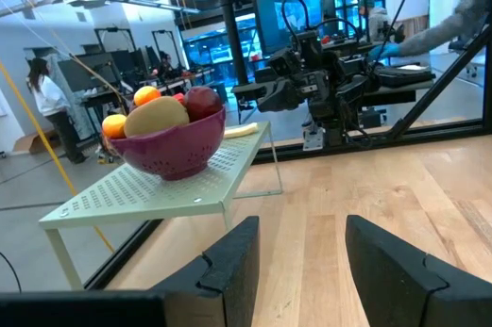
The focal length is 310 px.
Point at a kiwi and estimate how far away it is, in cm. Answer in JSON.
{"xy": [161, 114], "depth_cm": 32.6}
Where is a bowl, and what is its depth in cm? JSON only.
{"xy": [170, 154], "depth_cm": 33.7}
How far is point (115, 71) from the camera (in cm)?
407.5
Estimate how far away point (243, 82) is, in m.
1.340
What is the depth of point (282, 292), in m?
0.385
